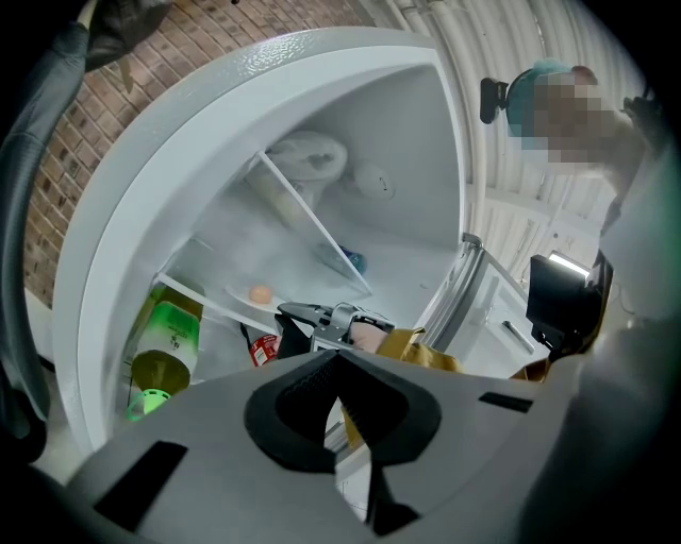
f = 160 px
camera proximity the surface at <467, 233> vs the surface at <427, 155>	The surface at <427, 155>
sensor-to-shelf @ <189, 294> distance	16.4 centimeters
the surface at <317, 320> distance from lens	23.9 centimeters
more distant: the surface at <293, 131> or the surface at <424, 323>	The surface at <424, 323>
